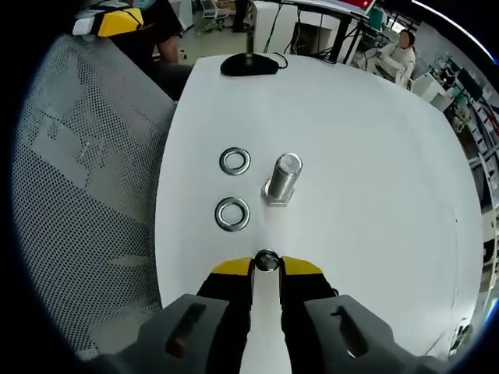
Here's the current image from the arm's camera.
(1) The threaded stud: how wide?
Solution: 19mm
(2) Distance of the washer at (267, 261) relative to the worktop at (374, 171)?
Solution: 193mm
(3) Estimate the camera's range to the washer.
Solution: 118mm
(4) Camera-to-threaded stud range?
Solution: 120mm
